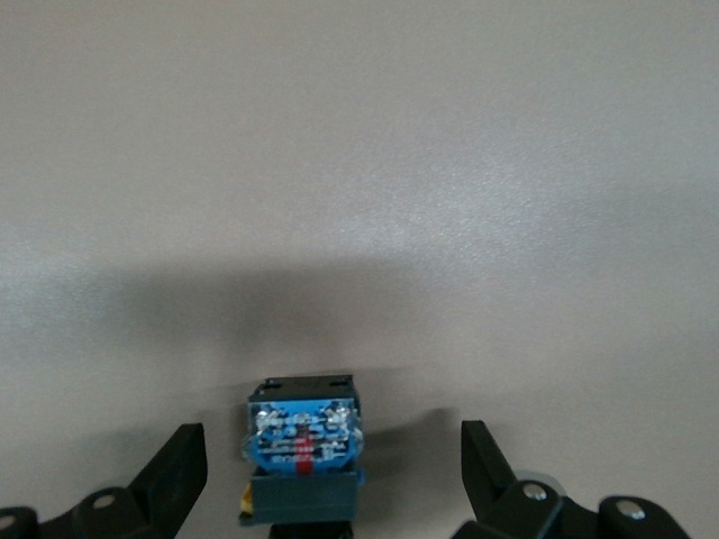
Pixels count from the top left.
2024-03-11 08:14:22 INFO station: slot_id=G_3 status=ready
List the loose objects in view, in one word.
Block
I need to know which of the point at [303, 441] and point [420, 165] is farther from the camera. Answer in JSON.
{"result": "point [420, 165]"}
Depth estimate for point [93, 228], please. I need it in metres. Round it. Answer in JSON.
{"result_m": 0.15}
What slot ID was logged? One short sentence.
The logged slot ID is G_3.
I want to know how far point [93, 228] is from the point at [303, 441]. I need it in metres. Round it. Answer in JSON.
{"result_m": 0.11}
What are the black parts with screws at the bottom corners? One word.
Gripper
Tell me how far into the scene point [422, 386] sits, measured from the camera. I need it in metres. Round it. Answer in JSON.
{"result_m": 0.16}
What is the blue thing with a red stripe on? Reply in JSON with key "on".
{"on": "grey surface"}
